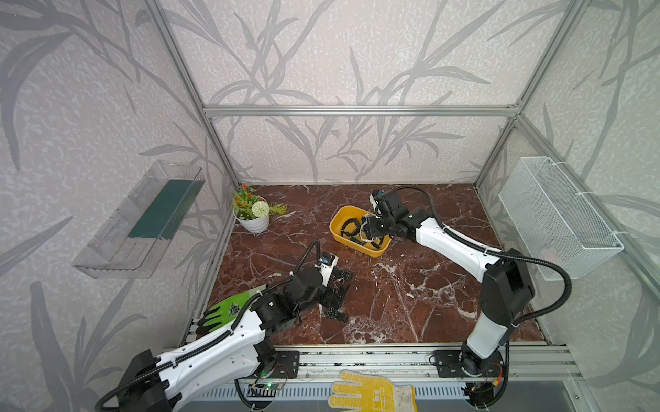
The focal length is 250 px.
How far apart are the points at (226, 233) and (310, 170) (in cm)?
46.4
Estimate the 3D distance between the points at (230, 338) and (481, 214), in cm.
106.6
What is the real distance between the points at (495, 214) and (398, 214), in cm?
71.8
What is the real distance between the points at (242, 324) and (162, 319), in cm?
45.7
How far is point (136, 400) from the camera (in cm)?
42.9
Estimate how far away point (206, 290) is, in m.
0.92
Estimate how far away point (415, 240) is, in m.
0.63
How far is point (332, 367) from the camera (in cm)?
75.9
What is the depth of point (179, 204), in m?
0.67
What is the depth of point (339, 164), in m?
1.19
